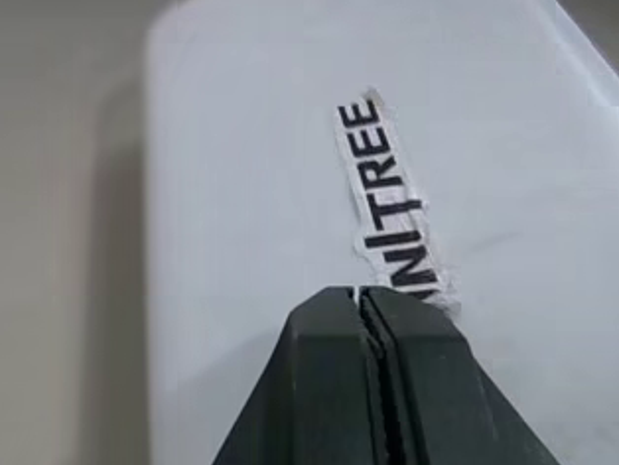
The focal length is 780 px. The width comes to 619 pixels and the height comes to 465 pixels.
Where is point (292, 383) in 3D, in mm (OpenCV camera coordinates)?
(-2, 14, 70)

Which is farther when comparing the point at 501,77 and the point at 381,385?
the point at 501,77

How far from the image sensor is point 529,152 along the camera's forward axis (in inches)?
4.78

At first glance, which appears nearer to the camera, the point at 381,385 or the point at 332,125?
the point at 381,385

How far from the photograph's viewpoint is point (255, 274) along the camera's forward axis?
118 millimetres

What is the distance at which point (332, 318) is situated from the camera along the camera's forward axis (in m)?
0.080

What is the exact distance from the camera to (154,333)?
0.126m

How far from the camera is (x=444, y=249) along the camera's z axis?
0.371ft

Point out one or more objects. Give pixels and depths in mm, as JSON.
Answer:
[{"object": "small label", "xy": [387, 203], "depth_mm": 122}]

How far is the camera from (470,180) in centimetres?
12.0

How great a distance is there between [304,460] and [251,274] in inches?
2.29

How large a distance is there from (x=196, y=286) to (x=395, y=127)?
42 mm

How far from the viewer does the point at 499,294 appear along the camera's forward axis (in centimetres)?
10.5

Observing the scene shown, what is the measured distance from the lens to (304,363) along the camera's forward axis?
72 millimetres

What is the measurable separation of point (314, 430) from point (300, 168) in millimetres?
71

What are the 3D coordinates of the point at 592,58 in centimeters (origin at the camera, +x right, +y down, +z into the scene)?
(4.9, -3.0, 13.6)

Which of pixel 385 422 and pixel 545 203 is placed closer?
pixel 385 422
